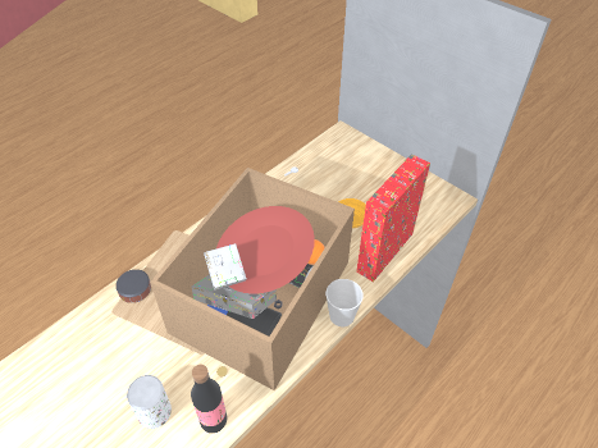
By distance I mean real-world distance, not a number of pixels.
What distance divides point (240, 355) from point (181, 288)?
21.9 cm

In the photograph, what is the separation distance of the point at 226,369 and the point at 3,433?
0.49 m

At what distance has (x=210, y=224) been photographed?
51.17 inches

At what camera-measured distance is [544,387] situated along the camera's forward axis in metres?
2.21

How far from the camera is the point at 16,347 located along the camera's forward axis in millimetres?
2295

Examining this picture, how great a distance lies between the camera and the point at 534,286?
8.261 ft

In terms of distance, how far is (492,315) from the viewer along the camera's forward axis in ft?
7.93

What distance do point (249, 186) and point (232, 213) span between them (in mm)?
87

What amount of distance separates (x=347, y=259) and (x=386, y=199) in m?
0.26

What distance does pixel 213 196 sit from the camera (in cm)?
286.2

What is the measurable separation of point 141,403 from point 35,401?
297mm

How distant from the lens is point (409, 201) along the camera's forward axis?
1336 millimetres

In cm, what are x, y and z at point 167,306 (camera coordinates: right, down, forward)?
(-29.4, 18.4, 121.2)

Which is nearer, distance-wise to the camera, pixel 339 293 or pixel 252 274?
pixel 252 274

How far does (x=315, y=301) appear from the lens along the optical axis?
1289mm

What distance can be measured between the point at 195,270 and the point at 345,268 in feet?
1.31

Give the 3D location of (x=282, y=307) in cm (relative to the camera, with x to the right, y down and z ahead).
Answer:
(-4.2, 21.0, 137.8)

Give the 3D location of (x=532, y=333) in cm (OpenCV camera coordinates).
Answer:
(98.2, 46.0, 236.5)

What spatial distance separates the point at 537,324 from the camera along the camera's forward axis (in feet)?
7.85
